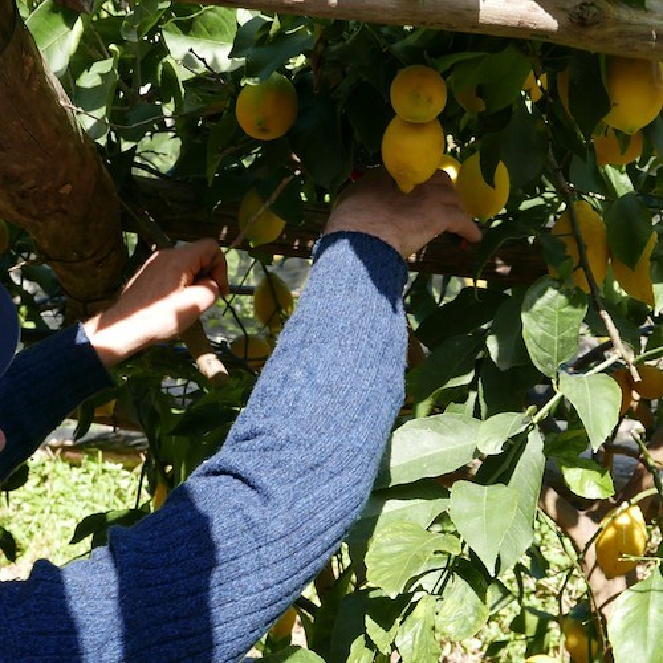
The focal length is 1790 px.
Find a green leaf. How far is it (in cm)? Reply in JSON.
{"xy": [525, 500], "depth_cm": 157.3}
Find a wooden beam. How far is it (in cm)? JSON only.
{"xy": [300, 238], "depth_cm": 207.2}
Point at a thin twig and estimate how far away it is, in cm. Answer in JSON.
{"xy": [588, 271], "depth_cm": 169.4}
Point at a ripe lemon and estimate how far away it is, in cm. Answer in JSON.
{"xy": [590, 243], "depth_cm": 176.7}
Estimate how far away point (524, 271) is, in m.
1.99
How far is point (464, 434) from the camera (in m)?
1.62
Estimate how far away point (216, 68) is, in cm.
181.1
